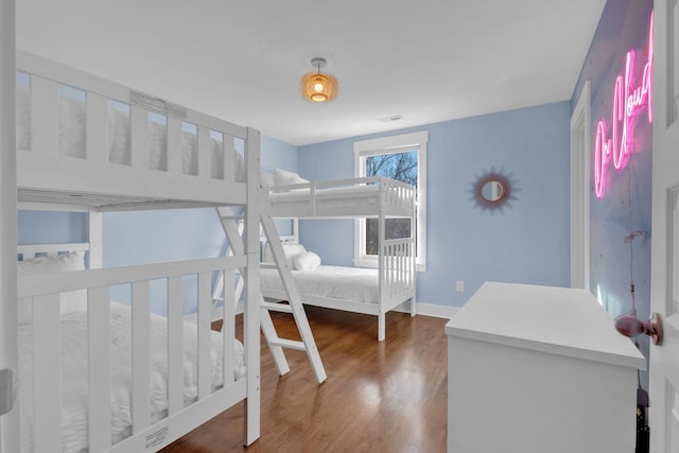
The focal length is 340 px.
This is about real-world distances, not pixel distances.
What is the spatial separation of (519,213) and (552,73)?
4.09 ft

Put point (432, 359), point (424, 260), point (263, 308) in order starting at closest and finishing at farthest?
point (263, 308) → point (432, 359) → point (424, 260)

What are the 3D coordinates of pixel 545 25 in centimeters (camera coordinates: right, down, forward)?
(114, -111, 186)

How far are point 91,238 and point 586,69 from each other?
11.7 ft

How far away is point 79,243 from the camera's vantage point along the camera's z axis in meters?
2.38

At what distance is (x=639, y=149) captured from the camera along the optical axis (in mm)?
1172

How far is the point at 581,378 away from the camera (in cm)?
83

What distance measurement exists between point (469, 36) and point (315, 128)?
207 cm

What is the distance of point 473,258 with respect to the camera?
341 cm

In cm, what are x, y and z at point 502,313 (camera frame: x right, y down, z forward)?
(56, 30, 115)

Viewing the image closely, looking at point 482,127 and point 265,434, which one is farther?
point 482,127

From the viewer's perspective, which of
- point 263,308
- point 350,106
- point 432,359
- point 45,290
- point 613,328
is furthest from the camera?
point 350,106

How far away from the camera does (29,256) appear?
2.13 meters

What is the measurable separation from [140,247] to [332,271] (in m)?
1.85

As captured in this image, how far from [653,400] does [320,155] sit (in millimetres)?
3991

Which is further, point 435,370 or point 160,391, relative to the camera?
point 435,370

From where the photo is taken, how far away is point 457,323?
3.35 ft

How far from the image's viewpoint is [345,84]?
2.57 meters

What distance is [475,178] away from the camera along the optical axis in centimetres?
338

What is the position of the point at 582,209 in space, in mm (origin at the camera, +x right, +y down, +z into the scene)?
(1971, -137, 2717)

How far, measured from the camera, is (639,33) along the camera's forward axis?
47.2 inches

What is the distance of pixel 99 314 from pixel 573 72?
310 centimetres

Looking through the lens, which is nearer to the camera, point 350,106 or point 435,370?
point 435,370
